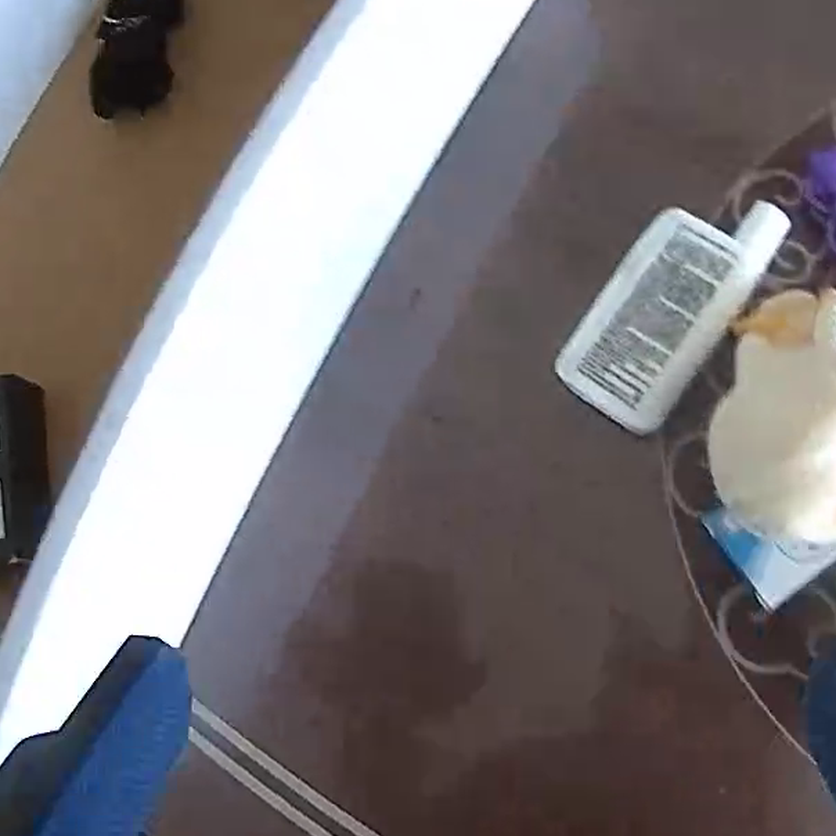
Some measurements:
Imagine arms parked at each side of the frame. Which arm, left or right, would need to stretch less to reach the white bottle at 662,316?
right
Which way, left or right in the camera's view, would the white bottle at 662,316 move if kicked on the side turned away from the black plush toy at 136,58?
left
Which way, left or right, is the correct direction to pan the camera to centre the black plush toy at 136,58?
left
